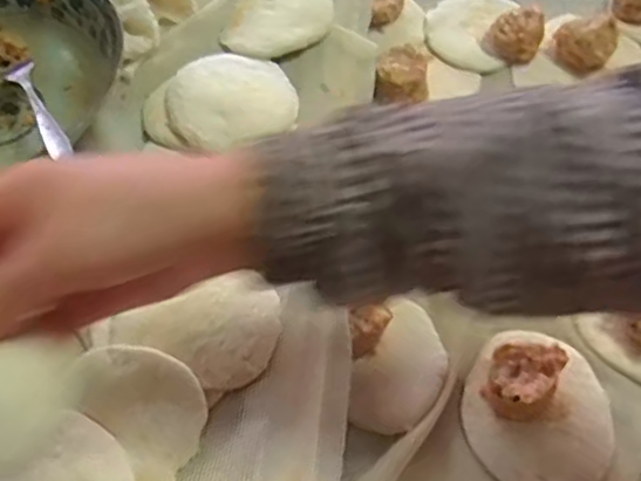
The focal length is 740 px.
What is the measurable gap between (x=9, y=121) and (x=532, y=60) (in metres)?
0.396

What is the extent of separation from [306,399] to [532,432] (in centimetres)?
13.2

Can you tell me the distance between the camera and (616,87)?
0.994 ft

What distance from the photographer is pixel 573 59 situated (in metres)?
0.576

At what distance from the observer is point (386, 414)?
445 millimetres

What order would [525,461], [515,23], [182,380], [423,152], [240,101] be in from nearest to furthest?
[423,152] → [182,380] → [525,461] → [240,101] → [515,23]

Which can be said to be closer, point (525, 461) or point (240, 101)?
point (525, 461)

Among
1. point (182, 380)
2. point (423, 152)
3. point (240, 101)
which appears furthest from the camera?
point (240, 101)

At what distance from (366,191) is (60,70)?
1.082ft

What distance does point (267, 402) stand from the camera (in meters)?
0.408

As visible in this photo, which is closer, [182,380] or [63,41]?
[182,380]

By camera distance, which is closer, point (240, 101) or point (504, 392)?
point (504, 392)

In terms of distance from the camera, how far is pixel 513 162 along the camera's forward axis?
0.276 metres

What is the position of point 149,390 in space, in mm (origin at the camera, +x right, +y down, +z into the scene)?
(-90, 78, 387)

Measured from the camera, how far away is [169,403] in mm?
387

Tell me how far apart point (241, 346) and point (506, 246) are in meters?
0.178

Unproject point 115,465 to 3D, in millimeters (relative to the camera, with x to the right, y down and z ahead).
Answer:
(-103, 113, 373)

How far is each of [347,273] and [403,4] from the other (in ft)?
1.269

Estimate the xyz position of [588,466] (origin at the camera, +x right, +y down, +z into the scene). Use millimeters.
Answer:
(147, 124, 427)

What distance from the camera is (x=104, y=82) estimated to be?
48.7 cm

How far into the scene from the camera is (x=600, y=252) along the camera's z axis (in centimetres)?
28.3

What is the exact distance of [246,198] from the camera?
269 mm

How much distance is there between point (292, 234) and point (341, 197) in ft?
0.076
